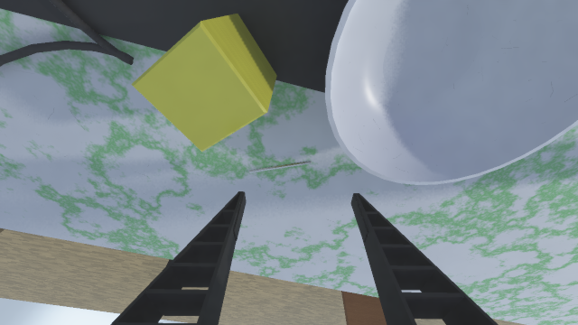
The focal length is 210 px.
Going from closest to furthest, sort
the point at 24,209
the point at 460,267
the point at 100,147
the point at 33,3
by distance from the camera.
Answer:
the point at 33,3 < the point at 100,147 < the point at 24,209 < the point at 460,267

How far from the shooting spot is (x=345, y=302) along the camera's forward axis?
182.3 centimetres

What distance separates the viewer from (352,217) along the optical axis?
0.859 feet

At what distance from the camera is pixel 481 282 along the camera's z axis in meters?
0.356

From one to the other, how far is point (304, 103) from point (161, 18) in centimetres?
11.4

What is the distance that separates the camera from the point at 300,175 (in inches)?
8.77

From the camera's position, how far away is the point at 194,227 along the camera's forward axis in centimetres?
28.4

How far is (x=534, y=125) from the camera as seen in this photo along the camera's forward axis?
137 mm

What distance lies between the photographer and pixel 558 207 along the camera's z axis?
242 mm

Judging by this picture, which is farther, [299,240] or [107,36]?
[299,240]

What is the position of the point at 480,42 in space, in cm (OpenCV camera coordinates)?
(12.8, -8.0, 14.1)

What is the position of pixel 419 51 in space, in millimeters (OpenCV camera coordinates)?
(90, -77, 145)

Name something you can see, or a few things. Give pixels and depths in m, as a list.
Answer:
- block (210,81): 0.097 m
- bowl (451,84): 0.158 m

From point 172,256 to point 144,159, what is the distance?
0.642ft

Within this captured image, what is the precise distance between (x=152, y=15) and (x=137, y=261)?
2783mm

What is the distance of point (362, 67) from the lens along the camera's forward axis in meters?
0.147

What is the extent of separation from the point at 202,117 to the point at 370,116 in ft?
0.400
